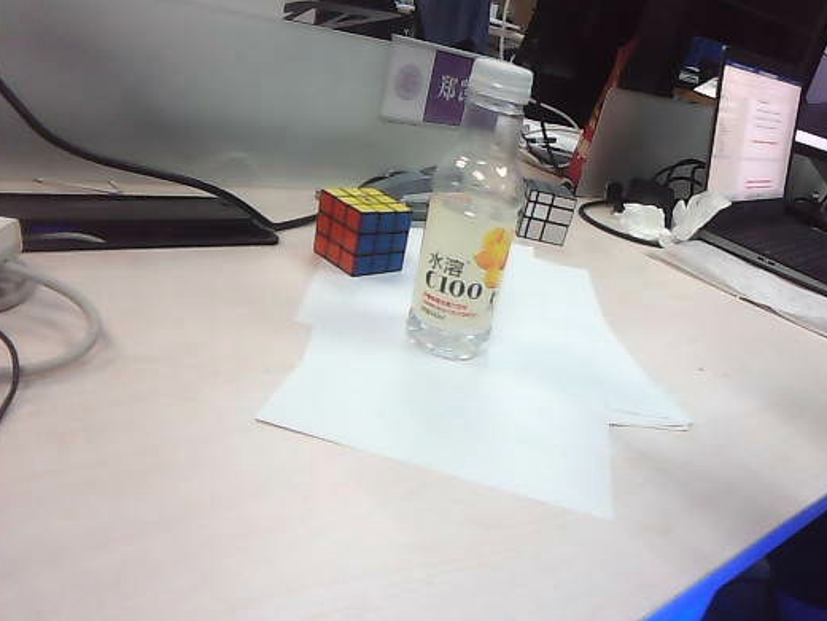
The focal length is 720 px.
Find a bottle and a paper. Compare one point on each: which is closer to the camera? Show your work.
Bottle: pixel (477, 195), depth: about 47.2 cm
Paper: pixel (805, 308), depth: about 86.4 cm
Compare the depths: 47.2 < 86.4
Closer to the camera: bottle
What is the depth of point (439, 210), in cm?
48.3
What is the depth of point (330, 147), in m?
0.790
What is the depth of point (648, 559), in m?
0.387
